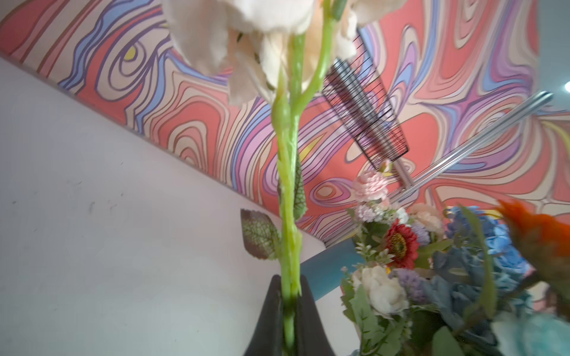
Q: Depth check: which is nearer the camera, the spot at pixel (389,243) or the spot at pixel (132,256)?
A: the spot at pixel (132,256)
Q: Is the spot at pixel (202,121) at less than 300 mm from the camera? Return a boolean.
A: false
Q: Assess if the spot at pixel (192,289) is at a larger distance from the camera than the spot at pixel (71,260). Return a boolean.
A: true
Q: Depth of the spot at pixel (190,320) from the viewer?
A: roughly 320 mm
